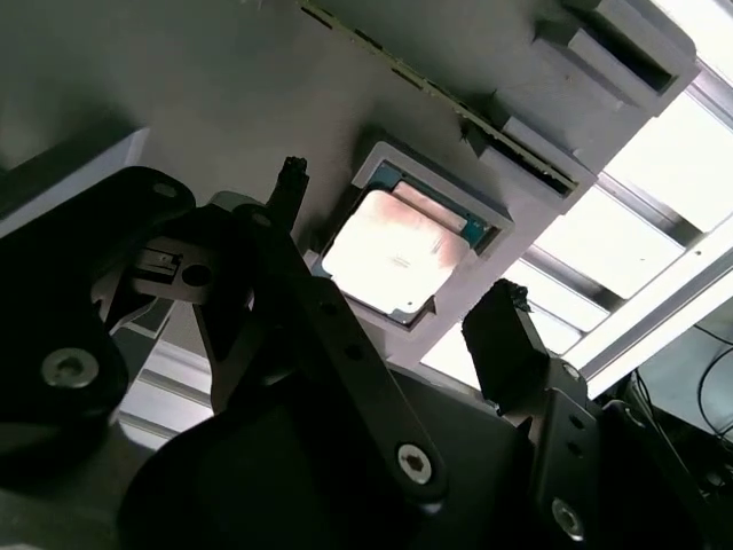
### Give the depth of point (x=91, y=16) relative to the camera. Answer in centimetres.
13.6

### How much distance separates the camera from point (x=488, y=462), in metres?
0.077

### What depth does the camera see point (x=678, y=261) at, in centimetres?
18.8

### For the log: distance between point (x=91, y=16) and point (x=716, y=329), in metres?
1.376

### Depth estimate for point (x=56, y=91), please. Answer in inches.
5.8

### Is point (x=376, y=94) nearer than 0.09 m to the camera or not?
Nope.

